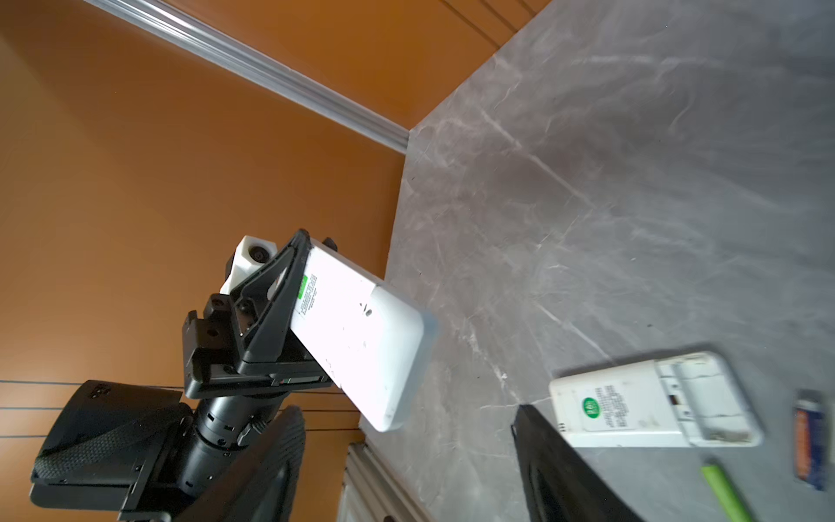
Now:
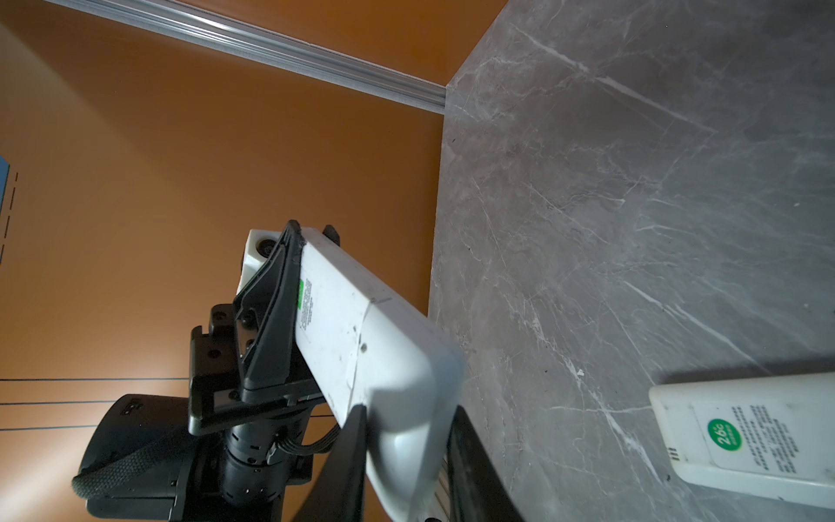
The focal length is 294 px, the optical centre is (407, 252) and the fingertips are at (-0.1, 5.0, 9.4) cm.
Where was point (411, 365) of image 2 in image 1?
[408, 321]
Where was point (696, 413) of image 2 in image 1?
[576, 395]
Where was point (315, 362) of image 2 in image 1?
[313, 338]
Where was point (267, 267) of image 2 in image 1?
[272, 264]
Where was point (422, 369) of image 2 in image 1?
[417, 323]
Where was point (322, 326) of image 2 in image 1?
[325, 306]
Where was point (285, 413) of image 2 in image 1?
[266, 394]
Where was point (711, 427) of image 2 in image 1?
[584, 404]
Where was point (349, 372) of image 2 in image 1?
[351, 335]
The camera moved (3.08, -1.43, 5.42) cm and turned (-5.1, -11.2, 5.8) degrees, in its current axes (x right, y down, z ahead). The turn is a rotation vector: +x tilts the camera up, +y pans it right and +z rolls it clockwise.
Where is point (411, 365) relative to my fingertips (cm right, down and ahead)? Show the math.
In image 1: (408, 321)
Lens distortion: small
With the camera's turn undone = (408, 321) rotated by (5.1, 11.2, -5.8) degrees = (471, 292)
Shift in y = 292 − 365 = -73 px
Pixels from centre = 292 − 252 = 40 px
Depth = (focal length × move down − pixels from centre × move ahead) ÷ shift = (294 × (-1.43) − 40 × 5.42) ÷ (-73) = (-420.42 − 216.8) ÷ (-73) = -637.22 ÷ (-73) = 8.7 cm
Right of the camera ≈ 0.1 cm
Down from the camera ≈ 3.1 cm
From the fingertips = (right, down, depth) − fingertips = (0.1, 3.1, 8.7) − (-0.1, 5.0, 9.4) = (0.2, -1.9, -0.7) cm
Would closing now pinch that exact spot? no
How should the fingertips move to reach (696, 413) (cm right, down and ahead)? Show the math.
In image 1: (576, 395)
Lens distortion: small
With the camera's turn undone = (576, 395) rotated by (5.1, 11.2, -5.8) degrees = (669, 360)
Shift in y = 360 − 413 = -53 px
Pixels from centre = 360 − 252 = 108 px
Depth = (focal length × move down − pixels from centre × move ahead) ÷ shift = (294 × (-1.43) − 108 × 5.42) ÷ (-53) = (-420.42 − 585.36) ÷ (-53) = -1005.78 ÷ (-53) = 19.0 cm
Right of the camera ≈ 18.8 cm
Down from the camera ≈ 9.8 cm
From the fingertips = (right, down, depth) − fingertips = (18.8, 9.8, 19.0) − (-0.1, 5.0, 9.4) = (18.9, 4.8, 9.6) cm
Would closing now pinch that exact spot? no
